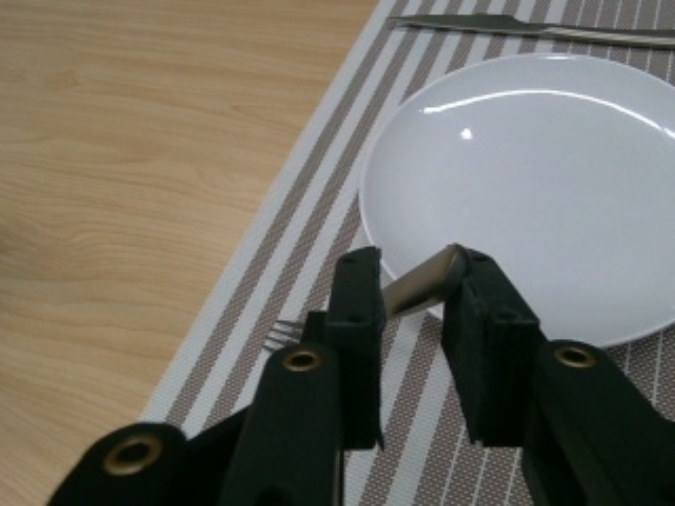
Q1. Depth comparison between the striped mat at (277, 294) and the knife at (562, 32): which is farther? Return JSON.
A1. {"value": "knife"}

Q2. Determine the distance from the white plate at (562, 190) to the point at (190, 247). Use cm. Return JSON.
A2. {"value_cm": 23.1}

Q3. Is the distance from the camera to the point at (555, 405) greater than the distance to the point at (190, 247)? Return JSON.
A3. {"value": false}

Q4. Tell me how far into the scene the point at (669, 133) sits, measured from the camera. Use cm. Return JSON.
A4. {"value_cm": 24.9}

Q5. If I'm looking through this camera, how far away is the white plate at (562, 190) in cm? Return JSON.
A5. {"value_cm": 25.4}

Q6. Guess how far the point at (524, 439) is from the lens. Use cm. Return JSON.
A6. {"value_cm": 7.4}

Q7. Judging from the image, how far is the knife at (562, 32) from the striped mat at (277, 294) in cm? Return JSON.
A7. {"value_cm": 26.9}

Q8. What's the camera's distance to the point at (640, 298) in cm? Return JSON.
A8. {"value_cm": 21.1}

